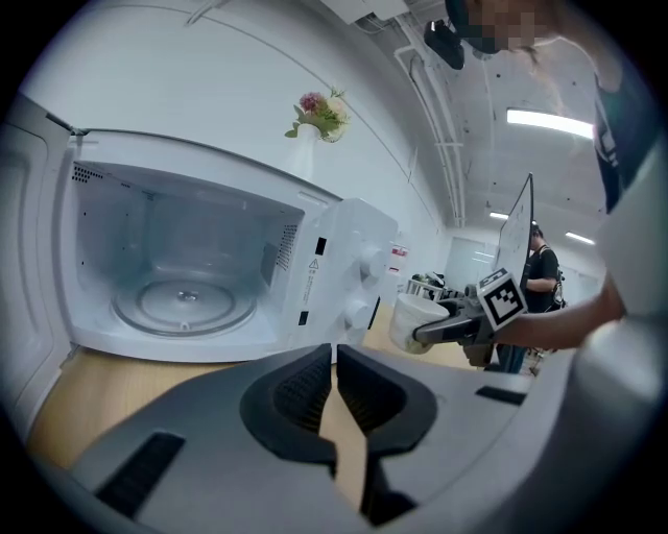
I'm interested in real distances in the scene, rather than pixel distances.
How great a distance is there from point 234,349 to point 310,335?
0.105 m

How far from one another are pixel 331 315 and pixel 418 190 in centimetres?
267.6

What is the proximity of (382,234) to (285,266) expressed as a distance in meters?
0.143

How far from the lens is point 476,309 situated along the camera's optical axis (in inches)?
7.54

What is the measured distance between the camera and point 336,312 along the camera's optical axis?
0.202 meters

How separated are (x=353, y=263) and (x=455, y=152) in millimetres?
2970

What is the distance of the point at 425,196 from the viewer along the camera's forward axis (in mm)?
2377

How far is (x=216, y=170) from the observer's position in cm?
11.5

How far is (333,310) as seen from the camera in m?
0.199

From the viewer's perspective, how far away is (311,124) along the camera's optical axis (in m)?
0.297

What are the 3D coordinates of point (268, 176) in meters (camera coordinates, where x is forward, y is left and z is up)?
(0.145, 0.066, 0.094)

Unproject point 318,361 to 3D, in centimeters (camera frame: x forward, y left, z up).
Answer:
(8.5, 0.8, -5.6)

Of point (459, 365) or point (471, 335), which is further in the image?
point (459, 365)

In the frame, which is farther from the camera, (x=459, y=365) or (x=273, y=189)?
(x=459, y=365)

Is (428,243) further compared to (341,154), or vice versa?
(428,243)

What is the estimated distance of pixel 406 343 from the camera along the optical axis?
243 mm

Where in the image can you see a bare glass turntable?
(185, 304)

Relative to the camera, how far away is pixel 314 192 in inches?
7.03
